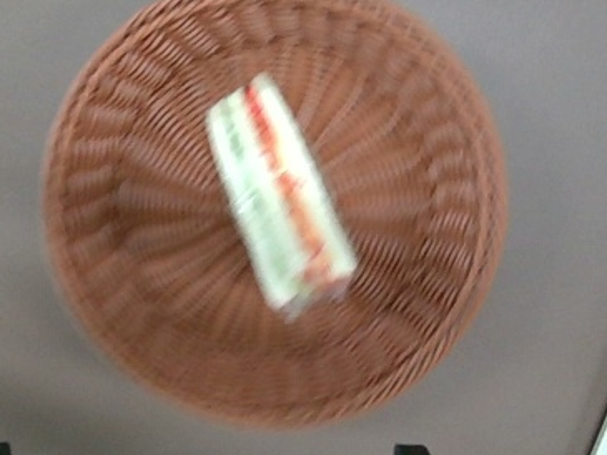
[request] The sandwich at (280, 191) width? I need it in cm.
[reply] roughly 5.7 cm
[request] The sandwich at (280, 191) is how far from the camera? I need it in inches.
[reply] I'd say 14.5 in.
